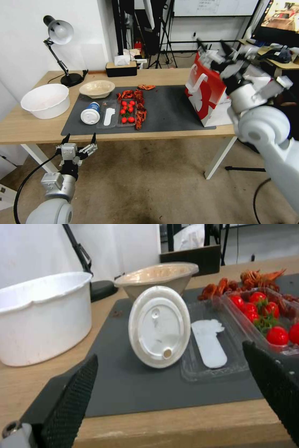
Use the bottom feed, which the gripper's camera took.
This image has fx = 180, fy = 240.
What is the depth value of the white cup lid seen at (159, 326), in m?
That's 0.244m.

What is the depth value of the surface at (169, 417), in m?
That's 0.196m.

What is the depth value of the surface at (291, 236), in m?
That's 2.563m.

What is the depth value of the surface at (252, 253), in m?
That's 2.640m.

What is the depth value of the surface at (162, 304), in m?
That's 0.240m.

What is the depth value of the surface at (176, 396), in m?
That's 0.217m.

